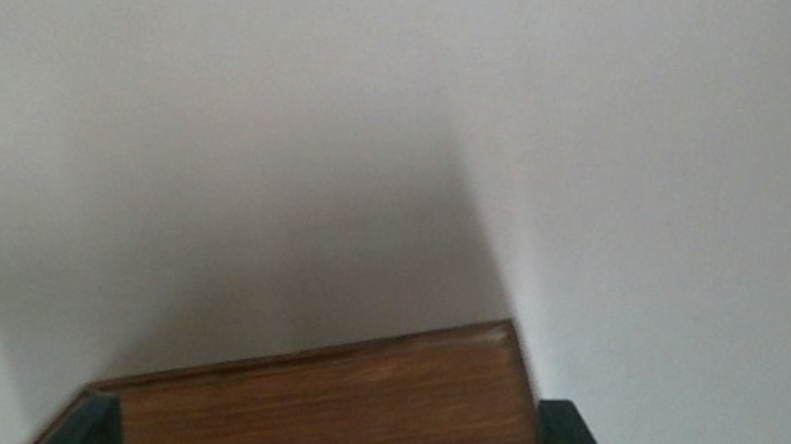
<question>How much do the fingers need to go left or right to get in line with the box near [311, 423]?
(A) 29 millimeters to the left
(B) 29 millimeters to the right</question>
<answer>(A) 29 millimeters to the left</answer>
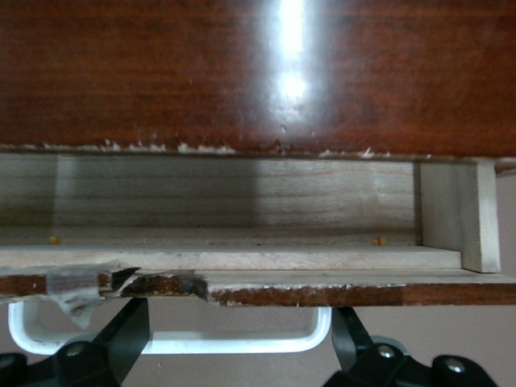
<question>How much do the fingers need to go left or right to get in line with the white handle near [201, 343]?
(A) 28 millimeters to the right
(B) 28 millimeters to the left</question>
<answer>(B) 28 millimeters to the left</answer>
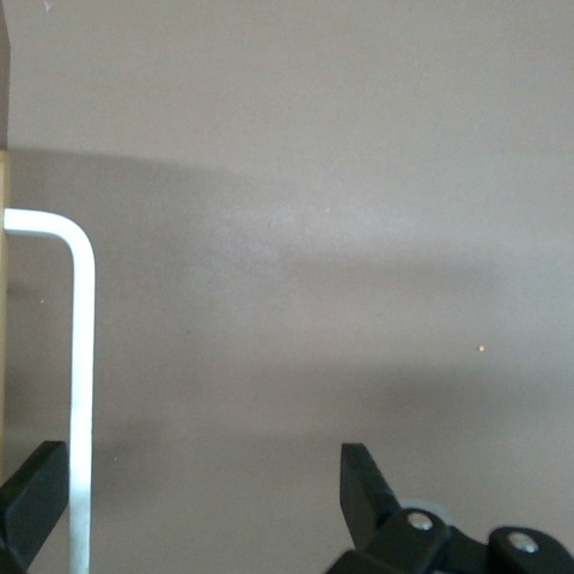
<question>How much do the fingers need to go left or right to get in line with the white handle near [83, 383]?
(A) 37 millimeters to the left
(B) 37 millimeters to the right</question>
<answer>(A) 37 millimeters to the left</answer>
